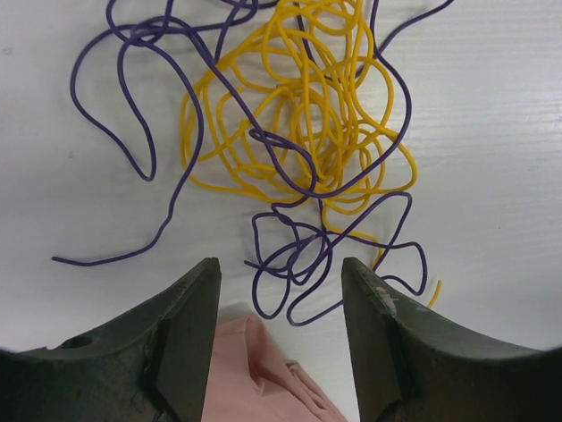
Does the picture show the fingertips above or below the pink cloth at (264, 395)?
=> Above.
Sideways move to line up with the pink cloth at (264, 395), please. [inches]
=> Left: 0.4in.
